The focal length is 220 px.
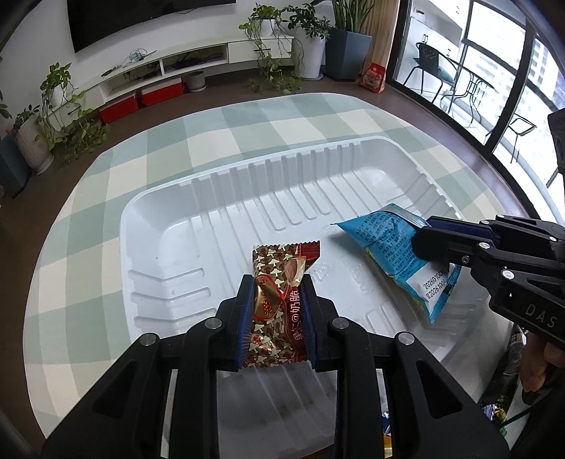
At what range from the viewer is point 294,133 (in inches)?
9.28

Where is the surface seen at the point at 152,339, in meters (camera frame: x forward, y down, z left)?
(0.063, 0.041, 0.046)

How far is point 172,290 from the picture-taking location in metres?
0.139

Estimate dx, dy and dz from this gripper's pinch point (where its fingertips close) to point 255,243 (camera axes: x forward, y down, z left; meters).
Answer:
(0.033, -0.023, 0.016)

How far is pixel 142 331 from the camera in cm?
9.7

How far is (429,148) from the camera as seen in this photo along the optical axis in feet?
0.858

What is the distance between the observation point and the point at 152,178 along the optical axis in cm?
19.6

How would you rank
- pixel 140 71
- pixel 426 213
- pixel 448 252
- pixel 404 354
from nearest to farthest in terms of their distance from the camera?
pixel 404 354, pixel 448 252, pixel 426 213, pixel 140 71

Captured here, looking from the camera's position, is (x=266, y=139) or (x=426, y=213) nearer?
(x=426, y=213)

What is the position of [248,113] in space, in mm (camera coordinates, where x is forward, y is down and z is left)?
(260, -152, 36)

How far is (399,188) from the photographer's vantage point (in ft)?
0.671

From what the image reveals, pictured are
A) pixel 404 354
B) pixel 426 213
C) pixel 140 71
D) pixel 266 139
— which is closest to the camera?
pixel 404 354

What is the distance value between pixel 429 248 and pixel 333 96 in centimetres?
30.0

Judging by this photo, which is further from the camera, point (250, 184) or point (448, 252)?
point (250, 184)

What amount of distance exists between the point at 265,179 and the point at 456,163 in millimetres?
318

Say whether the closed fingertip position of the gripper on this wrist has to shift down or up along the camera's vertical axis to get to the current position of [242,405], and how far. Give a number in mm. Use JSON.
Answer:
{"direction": "down", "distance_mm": 74}

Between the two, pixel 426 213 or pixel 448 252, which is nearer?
pixel 448 252

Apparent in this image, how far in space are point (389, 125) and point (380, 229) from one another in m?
0.241

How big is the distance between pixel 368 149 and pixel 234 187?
14.4 cm

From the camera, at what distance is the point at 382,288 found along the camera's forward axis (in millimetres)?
146

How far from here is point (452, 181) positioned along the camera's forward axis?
0.737 ft

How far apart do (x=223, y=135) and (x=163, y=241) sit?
0.460ft

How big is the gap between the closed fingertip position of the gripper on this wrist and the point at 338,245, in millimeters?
64

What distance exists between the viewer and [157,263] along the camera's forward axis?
14.5cm

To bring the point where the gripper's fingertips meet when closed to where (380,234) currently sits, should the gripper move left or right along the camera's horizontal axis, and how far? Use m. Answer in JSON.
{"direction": "right", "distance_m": 0.071}

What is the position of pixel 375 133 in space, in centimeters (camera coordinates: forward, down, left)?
(25.8, -12.9, -13.7)

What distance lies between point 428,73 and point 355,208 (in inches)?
116.21
